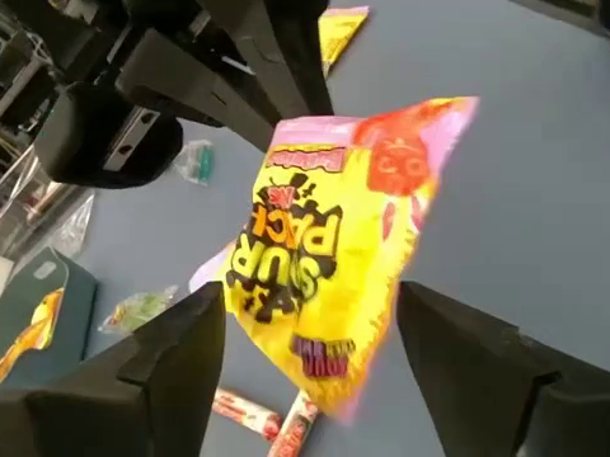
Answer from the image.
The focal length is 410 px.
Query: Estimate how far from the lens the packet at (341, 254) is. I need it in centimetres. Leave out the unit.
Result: 9.6
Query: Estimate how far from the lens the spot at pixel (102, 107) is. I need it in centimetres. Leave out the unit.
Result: 16.7
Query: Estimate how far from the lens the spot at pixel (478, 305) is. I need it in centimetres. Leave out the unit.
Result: 17.9
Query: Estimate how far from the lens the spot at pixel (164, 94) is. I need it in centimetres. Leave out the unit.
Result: 14.4
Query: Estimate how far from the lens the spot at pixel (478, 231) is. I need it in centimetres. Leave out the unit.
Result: 19.6
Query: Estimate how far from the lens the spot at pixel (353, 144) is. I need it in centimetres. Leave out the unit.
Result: 10.2
